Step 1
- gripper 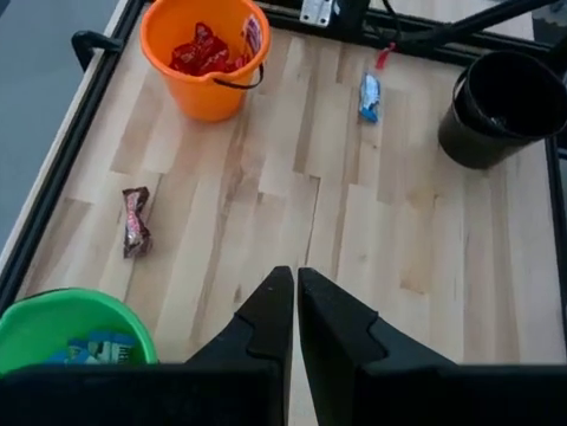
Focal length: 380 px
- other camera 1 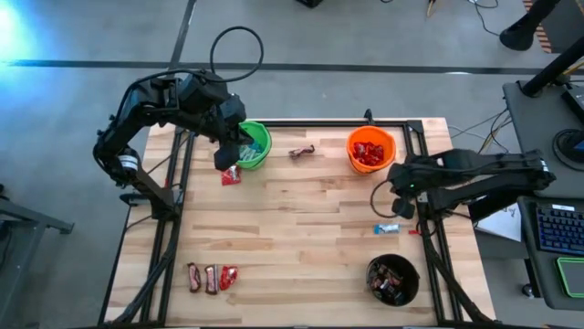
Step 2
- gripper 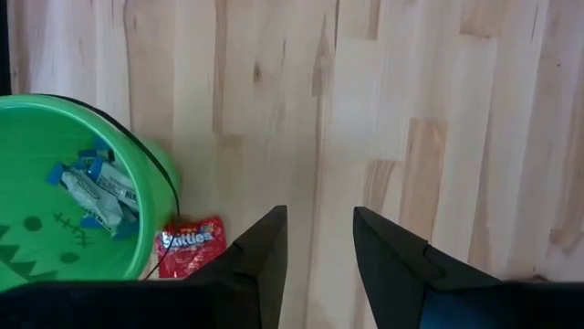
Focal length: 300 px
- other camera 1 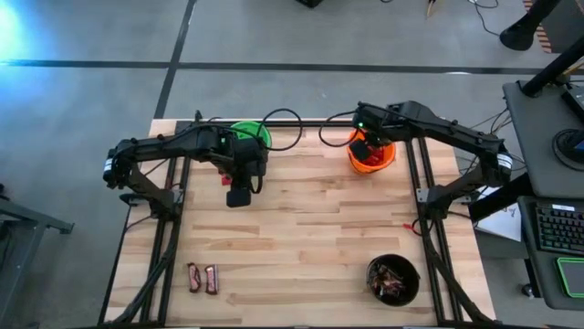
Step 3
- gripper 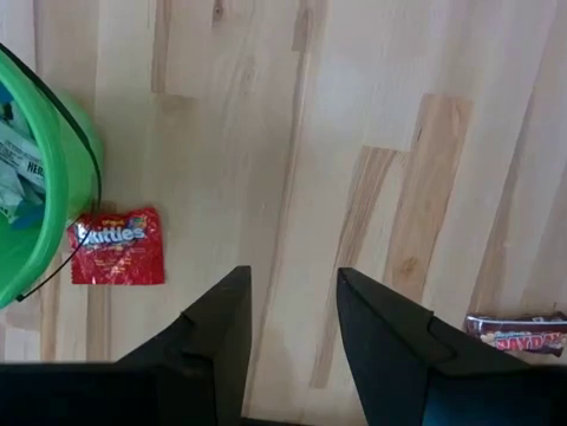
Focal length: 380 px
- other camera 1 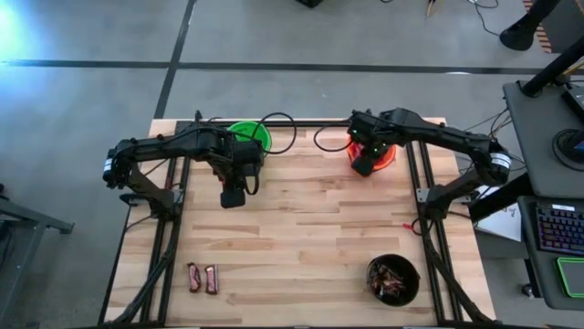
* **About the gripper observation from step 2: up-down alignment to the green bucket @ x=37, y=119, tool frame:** 1.4 centimeters up
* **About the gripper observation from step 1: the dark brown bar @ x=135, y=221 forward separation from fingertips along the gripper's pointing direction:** 37.2 centimeters
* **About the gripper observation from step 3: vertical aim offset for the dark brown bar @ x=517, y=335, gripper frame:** 15.8 centimeters down
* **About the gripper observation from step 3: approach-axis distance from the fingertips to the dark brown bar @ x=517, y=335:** 18.5 centimeters
